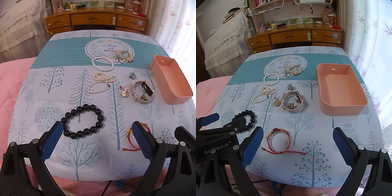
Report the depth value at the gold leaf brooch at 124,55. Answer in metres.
0.319 m

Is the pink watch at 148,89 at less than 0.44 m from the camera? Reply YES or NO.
YES

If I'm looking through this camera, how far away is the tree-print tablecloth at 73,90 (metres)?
0.244 m

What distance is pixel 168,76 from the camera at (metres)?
0.272 m

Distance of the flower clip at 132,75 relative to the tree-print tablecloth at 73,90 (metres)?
0.177 m

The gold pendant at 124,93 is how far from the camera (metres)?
0.234 m

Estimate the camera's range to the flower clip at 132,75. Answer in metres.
0.257 m

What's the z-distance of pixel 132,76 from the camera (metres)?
0.256 m

